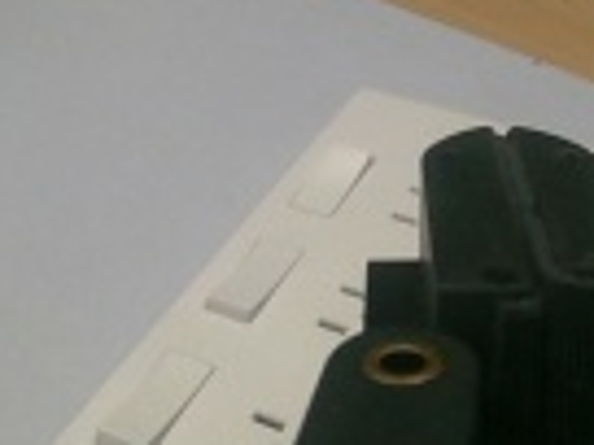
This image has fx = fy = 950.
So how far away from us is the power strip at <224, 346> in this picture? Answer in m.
0.242 metres
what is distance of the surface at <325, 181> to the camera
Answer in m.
0.286 metres
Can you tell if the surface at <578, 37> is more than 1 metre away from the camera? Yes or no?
no
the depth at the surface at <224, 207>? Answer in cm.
32.0 centimetres
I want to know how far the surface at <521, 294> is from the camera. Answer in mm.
77 millimetres
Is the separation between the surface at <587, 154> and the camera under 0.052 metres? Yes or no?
no
